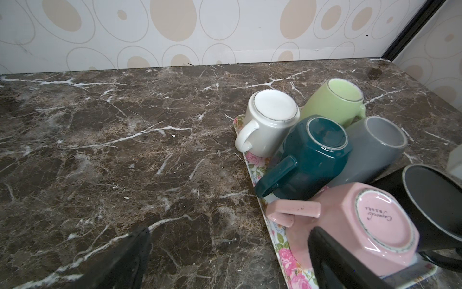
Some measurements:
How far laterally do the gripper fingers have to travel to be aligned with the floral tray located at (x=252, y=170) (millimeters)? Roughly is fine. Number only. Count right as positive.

43

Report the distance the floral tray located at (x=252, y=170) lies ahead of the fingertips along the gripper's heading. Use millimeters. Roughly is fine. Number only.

169

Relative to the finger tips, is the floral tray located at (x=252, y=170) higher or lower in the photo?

higher

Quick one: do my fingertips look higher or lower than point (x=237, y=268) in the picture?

higher

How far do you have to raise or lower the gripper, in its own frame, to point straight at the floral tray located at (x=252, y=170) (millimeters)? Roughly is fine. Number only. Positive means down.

74

